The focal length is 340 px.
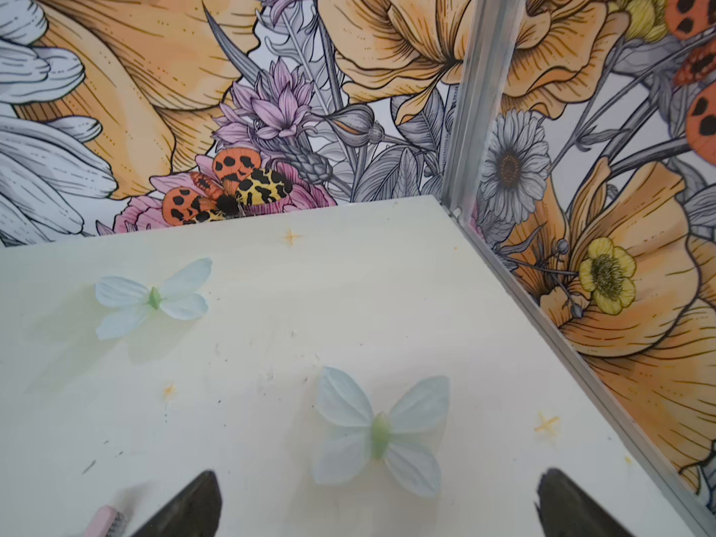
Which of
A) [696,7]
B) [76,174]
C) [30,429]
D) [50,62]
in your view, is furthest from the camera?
[76,174]

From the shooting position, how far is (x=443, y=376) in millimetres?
268

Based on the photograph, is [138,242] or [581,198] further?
[138,242]

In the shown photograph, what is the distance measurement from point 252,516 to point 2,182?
401mm

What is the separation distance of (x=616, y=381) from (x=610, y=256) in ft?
0.366

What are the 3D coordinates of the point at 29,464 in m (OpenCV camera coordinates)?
(-0.213, 0.120, 0.226)

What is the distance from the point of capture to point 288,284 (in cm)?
34.8

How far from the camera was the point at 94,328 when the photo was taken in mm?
307

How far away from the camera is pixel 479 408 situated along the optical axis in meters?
0.248

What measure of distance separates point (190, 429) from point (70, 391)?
0.103m

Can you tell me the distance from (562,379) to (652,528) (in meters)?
0.100

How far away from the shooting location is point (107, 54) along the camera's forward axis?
33.0 centimetres

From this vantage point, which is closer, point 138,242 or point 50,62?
point 50,62

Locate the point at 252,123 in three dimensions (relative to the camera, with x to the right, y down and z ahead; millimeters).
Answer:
(-117, -149, 396)

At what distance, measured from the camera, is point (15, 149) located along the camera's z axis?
35.4cm

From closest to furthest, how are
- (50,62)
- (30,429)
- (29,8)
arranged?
(30,429) → (29,8) → (50,62)

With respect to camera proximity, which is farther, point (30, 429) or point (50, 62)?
point (50, 62)

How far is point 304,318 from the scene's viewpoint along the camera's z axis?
1.030 ft

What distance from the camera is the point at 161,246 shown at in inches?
15.30

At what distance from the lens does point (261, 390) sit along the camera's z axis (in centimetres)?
26.2

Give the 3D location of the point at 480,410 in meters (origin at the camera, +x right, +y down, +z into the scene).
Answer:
(0.094, 0.102, 0.247)

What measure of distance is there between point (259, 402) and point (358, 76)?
0.336 metres

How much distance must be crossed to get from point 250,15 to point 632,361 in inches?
18.06
